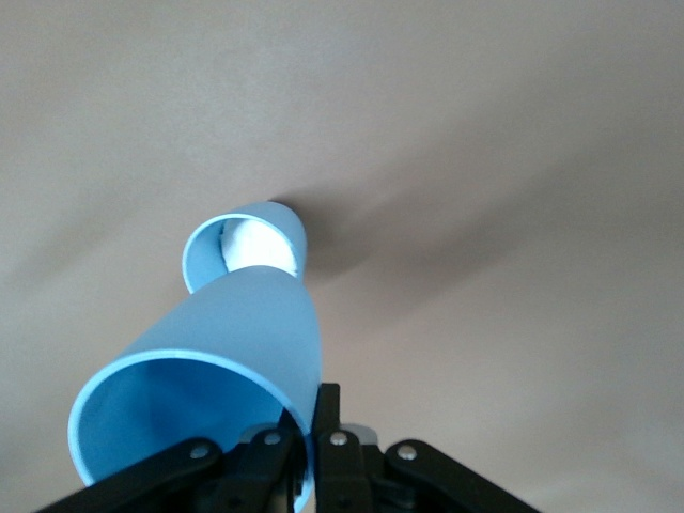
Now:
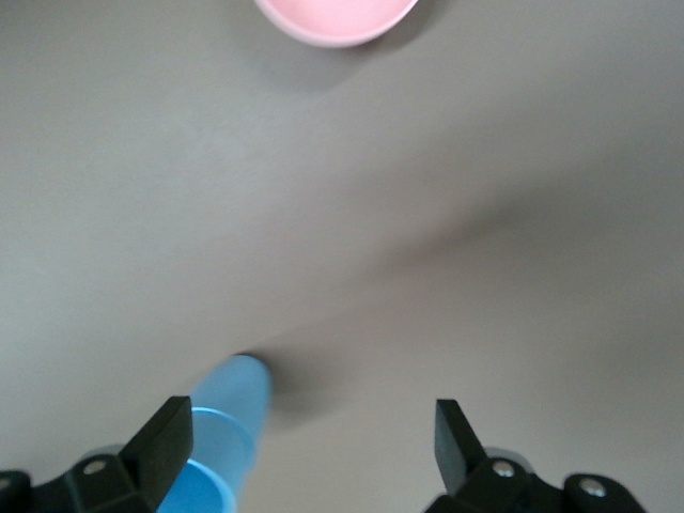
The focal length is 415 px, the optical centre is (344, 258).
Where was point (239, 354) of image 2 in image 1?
[274, 201]
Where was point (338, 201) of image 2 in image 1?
out of view
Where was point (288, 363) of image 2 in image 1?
[329, 206]
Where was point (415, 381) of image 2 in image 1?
[483, 209]
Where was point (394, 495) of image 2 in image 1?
[468, 364]
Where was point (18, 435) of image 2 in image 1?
[26, 344]
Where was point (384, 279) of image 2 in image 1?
[437, 75]
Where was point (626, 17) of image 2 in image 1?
out of view
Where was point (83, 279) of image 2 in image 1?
[77, 128]
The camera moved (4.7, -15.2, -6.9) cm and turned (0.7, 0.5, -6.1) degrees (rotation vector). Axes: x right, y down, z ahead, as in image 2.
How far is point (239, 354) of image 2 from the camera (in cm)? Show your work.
In image 1: (274, 201)
Lens distortion: small
Without the rotation = (274, 201) rotated by (-0.7, -0.5, 6.1) degrees = (277, 199)
Parallax in y = 199 - 354 = -155 px
Pixels from centre = 199 - 258 = -59 px
Depth = (focal length · move down - pixels from centre · move ahead) / parallax = (415 · (-15.2) - (-59) · (-6.9)) / (-155) = (-6308 - 407.1) / (-155) = -6715.1 / (-155) = 43.3 cm
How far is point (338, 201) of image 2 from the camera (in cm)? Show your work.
In image 1: out of view, so can't triangulate
Depth ≈ 37.7 cm
